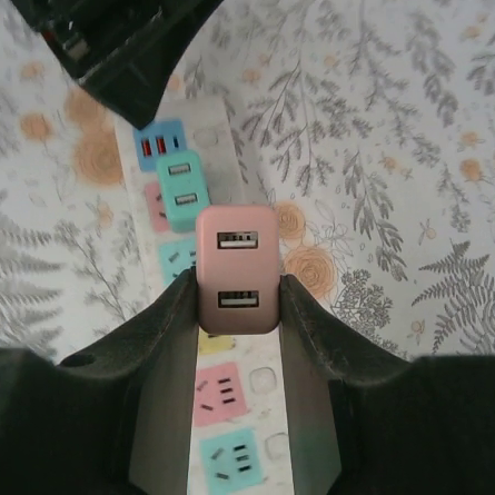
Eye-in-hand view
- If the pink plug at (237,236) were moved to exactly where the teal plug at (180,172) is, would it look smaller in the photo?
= yes
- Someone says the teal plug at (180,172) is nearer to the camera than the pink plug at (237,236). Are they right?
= no
